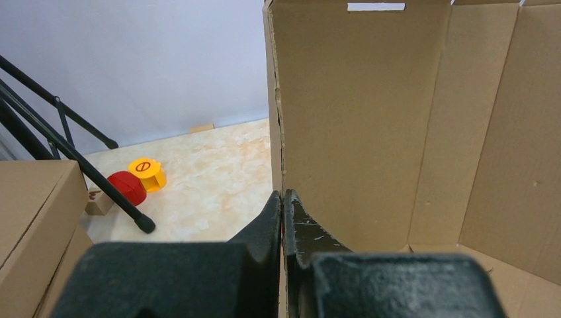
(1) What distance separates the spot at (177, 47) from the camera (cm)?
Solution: Depth: 52.4 centimetres.
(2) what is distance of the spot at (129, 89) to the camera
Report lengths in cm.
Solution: Depth: 55.0 centimetres.
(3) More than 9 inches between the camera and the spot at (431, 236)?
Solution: Yes.
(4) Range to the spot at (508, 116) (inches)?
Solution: Estimated at 9.9 inches.
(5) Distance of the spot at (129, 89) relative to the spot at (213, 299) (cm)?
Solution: Roughly 61.5 centimetres.
